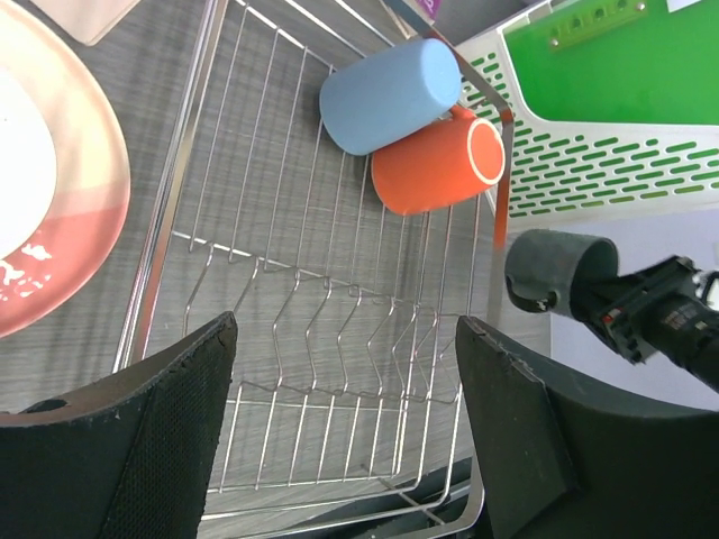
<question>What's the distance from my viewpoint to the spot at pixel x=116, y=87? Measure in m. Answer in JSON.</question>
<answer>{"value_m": 0.299}</answer>
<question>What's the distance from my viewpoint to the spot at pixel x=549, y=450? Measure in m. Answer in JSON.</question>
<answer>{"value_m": 0.081}</answer>
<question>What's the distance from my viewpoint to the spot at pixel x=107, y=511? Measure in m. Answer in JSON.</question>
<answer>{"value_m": 0.070}</answer>
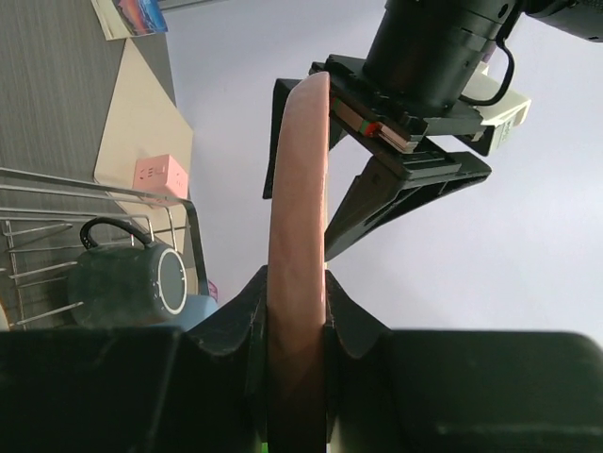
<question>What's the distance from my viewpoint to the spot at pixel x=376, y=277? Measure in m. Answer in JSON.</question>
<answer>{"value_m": 0.798}</answer>
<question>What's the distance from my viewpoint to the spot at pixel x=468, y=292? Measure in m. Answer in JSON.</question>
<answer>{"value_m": 0.785}</answer>
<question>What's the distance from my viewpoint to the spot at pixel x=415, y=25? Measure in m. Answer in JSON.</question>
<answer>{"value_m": 0.172}</answer>
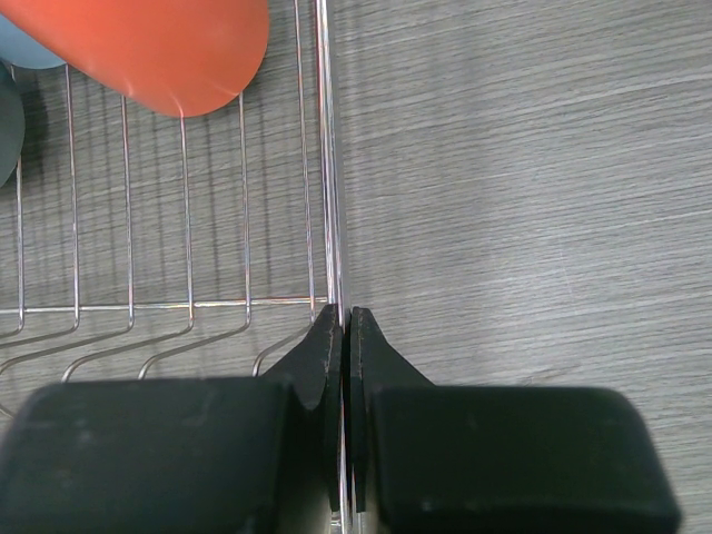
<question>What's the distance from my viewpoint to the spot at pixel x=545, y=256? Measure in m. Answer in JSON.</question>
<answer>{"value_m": 0.218}</answer>
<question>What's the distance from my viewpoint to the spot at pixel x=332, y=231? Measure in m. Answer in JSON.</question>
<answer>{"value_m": 0.226}</answer>
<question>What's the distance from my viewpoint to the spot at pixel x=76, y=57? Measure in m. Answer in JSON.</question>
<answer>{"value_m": 0.148}</answer>
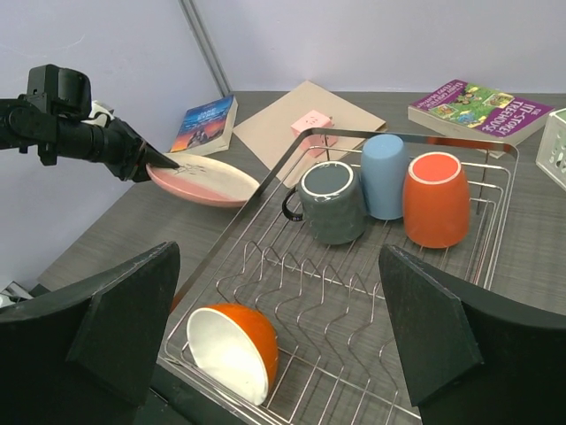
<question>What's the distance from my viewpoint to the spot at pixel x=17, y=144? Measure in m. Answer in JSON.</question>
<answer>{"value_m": 0.414}</answer>
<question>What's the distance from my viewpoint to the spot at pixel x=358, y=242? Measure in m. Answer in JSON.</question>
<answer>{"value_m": 0.518}</answer>
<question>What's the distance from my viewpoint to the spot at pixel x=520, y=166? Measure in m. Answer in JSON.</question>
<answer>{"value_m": 0.528}</answer>
